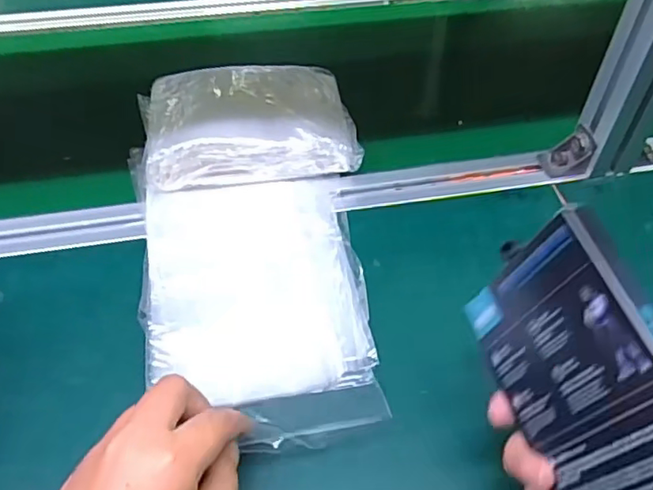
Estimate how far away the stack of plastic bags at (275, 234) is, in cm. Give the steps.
Opposite edges: (233, 65), (272, 450)
True span ≈ 29.3 cm
Span in the image = √((272 − 233)² + (450 − 65)²) = 387 px
Focal length ≈ 580 px
Depth = focal length × true span ÷ span in the image = 580 × 29.3 ÷ 387 = 43.9 cm
